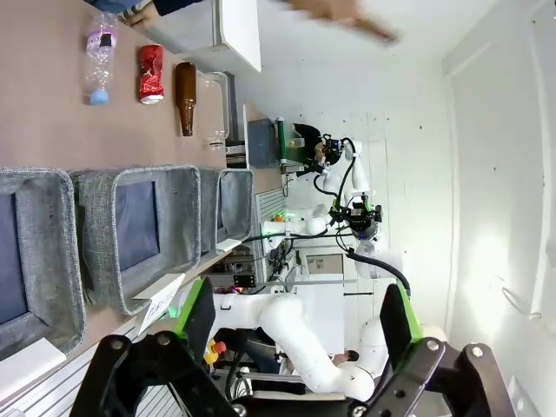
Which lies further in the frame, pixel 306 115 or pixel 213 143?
pixel 306 115

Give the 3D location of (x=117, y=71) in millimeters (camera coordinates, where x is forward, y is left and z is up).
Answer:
(520, 315, 278)

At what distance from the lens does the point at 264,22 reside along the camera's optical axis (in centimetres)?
280.1

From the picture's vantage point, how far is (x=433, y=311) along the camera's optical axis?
401.8cm

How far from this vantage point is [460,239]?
3.579 meters

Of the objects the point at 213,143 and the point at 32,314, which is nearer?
the point at 32,314

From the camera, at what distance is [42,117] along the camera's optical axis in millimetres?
356

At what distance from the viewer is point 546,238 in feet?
6.048

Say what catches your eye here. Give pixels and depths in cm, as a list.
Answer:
- red can [152,73]: 58.5 cm

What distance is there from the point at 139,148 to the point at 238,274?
71.99 inches

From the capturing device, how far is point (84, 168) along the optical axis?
0.455 m

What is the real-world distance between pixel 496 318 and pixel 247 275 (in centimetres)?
259.9

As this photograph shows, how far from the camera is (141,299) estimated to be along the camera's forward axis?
1.623ft

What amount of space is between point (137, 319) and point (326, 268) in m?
2.762

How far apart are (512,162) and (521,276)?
1038 mm

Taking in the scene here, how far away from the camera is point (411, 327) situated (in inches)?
3.96

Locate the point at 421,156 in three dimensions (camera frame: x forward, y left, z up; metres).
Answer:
(3.736, -1.853, 0.727)

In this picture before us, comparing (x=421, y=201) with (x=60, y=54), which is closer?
(x=60, y=54)
